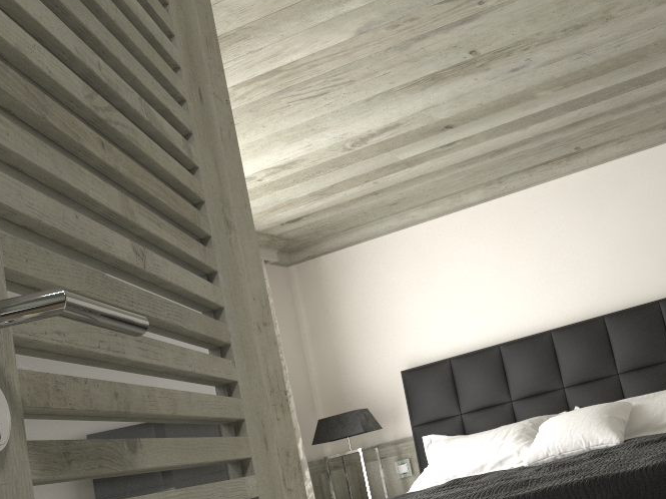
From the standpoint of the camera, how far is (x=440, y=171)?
5890 millimetres

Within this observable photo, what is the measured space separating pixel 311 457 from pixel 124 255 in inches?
228

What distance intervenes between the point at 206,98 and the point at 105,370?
87 cm

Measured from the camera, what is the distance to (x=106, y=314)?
2.84 feet

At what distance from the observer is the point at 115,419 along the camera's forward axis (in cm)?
109

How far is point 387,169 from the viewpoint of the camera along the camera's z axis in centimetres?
565

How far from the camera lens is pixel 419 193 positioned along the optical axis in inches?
248

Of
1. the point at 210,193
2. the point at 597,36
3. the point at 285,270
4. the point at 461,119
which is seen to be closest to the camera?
the point at 210,193

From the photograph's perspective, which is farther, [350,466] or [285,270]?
[285,270]

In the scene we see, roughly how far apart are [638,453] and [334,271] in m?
3.73

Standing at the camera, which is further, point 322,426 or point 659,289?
point 322,426

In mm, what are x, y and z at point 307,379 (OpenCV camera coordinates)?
(-186, 1021, 7053)

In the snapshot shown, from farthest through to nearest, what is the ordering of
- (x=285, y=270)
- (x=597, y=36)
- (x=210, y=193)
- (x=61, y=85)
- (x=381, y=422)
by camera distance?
1. (x=285, y=270)
2. (x=381, y=422)
3. (x=597, y=36)
4. (x=210, y=193)
5. (x=61, y=85)

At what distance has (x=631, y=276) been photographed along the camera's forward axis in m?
5.88

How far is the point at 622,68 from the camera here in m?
4.66

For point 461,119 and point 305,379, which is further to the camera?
point 305,379

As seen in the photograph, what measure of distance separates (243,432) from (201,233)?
1.15 feet

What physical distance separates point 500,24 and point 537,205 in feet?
8.48

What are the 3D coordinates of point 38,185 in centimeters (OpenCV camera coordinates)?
(-32, -7, 105)

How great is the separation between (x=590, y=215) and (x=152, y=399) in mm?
5347

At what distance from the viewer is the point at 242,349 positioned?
165 centimetres

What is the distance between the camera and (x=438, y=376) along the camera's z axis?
6.40m

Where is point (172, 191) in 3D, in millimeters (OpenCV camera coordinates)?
(-247, -91, 1462)
